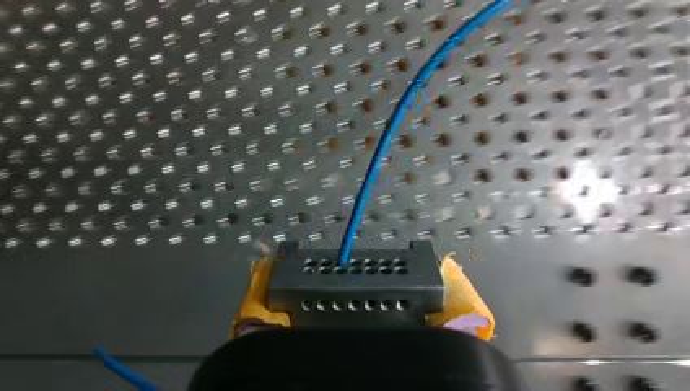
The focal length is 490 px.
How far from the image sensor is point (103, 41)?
0.885 ft

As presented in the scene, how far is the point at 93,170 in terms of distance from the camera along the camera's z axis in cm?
27.7

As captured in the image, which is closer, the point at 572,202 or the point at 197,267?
the point at 572,202

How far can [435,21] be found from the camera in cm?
25.4

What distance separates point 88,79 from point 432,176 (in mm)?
196

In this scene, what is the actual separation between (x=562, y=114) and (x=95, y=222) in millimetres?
261

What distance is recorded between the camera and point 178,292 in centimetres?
27.9

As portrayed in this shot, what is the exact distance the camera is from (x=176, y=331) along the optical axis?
281mm

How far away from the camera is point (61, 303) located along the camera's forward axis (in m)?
0.29

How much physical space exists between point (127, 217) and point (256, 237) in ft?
0.24

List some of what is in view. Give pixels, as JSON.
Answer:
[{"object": "dark connector block", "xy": [355, 276]}, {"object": "blue cable", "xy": [404, 111]}]

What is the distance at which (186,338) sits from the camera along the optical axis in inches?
11.06

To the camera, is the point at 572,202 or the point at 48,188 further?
the point at 48,188

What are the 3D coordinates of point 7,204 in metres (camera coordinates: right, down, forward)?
(-0.196, -0.003, 0.283)

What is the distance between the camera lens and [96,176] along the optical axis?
0.908 ft

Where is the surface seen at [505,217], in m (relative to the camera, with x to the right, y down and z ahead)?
(0.083, 0.004, 0.259)

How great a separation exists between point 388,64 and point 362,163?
2.11 inches
